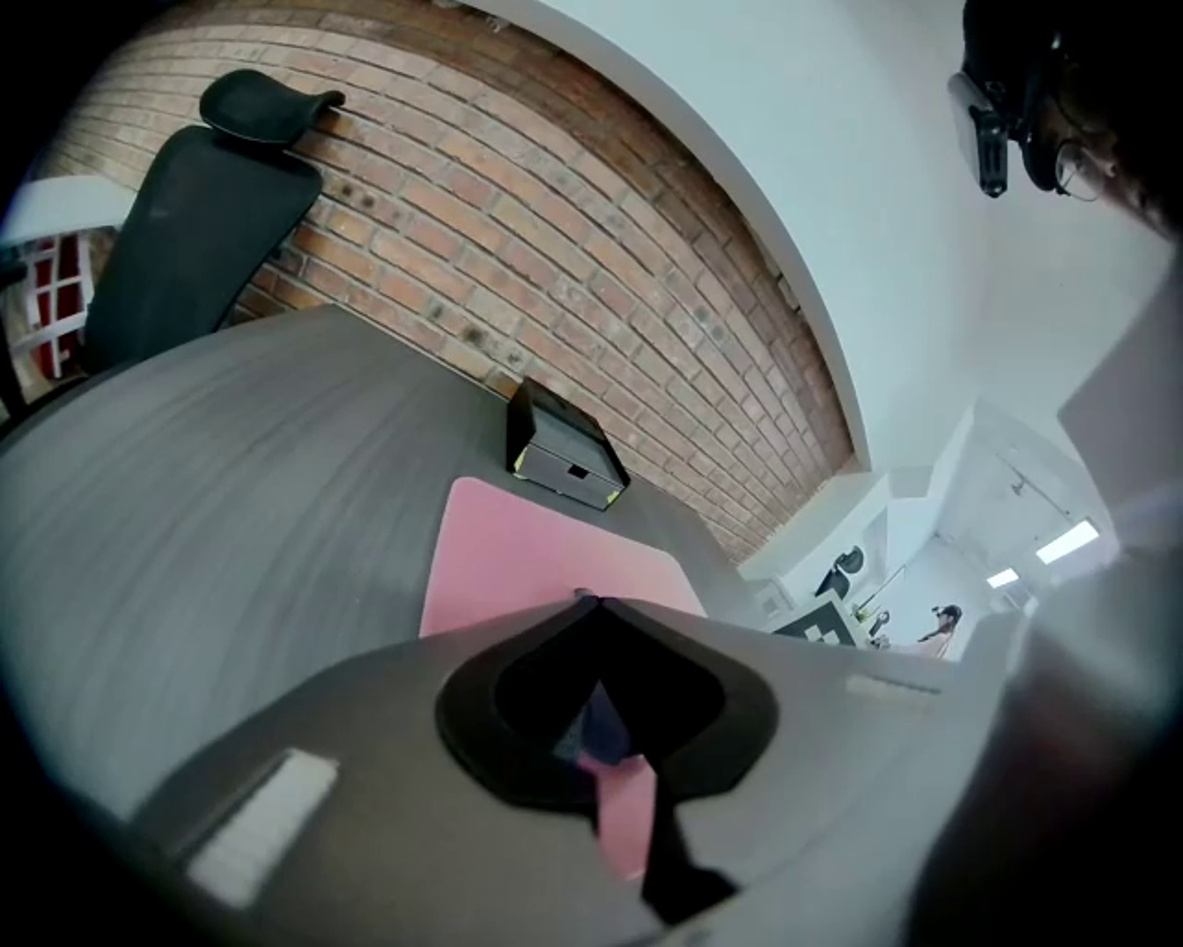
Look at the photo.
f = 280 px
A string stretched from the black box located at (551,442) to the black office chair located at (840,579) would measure 2115 mm.
